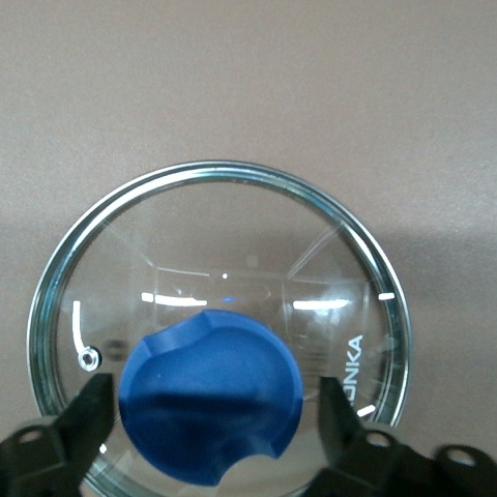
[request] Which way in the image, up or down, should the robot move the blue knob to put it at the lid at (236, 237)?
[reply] Up
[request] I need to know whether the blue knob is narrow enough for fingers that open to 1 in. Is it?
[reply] No
